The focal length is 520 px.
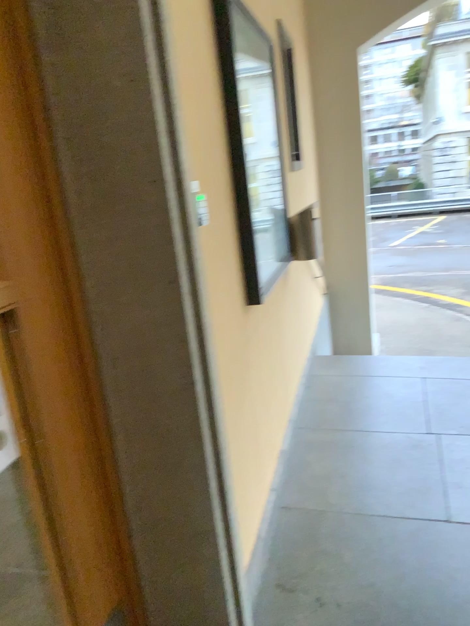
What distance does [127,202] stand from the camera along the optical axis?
3.90 feet

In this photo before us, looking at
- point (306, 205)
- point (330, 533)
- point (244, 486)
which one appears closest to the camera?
point (244, 486)

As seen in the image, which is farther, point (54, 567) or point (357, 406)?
point (357, 406)

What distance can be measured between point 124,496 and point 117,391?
0.99 feet

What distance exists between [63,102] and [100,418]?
75 centimetres

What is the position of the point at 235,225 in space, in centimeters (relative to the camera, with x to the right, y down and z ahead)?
(0, -28, 181)

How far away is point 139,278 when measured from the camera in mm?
1236

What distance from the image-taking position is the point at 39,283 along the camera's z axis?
3.61 feet

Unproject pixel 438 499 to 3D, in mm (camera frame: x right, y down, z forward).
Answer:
(832, 786, 2125)

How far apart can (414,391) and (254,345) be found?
154 centimetres

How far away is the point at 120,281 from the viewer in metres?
1.24

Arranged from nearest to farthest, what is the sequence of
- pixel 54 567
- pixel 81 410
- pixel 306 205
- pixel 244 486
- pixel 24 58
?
pixel 24 58
pixel 81 410
pixel 54 567
pixel 244 486
pixel 306 205

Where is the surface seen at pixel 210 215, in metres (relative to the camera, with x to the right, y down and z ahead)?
(-0.07, -0.27, 1.57)

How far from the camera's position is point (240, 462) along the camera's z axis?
1.73 m

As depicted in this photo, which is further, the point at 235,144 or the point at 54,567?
the point at 235,144

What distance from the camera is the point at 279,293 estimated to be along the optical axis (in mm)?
2527

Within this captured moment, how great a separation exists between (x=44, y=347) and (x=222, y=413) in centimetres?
51

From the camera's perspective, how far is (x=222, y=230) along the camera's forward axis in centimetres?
166

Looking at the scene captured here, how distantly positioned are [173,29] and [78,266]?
1.88ft

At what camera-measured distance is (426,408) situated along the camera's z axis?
2.89m

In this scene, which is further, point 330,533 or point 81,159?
point 330,533

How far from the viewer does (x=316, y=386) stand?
3.31m

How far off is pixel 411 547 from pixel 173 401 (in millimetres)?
1160
